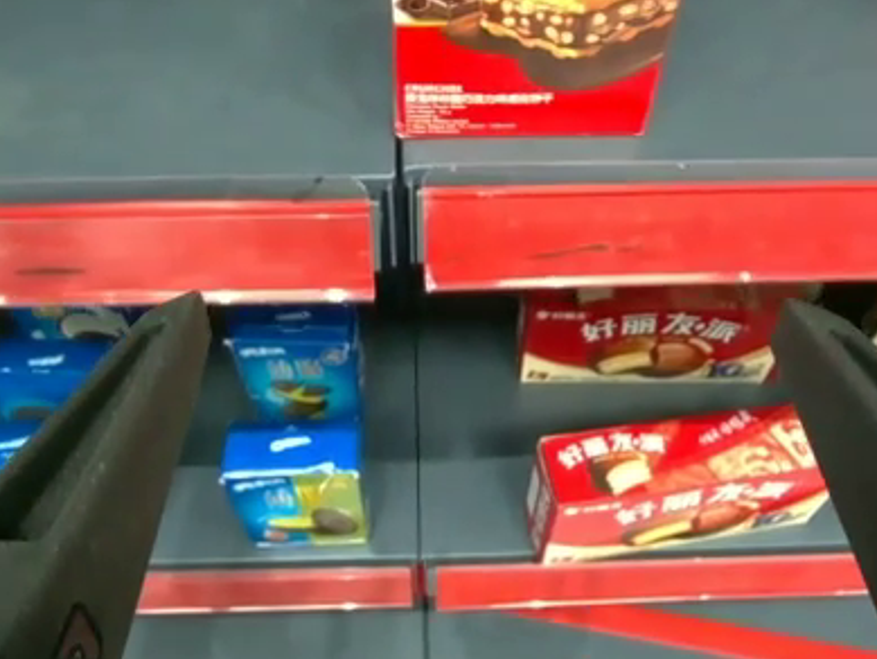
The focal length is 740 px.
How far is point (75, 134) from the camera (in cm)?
26.8
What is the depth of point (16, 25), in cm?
31.0
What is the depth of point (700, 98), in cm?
27.9
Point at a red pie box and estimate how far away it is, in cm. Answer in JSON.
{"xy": [650, 486], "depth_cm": 49.2}
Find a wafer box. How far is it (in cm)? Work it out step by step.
Location: (533, 14)
Opposite edges: (395, 37), (670, 37)
Size in pixels = 670 − 395 = 275 px
Physical size ≈ 8.8 cm
Depth = focal length × physical size ÷ size in pixels = 740 × 8.8 ÷ 275 = 23.7 cm
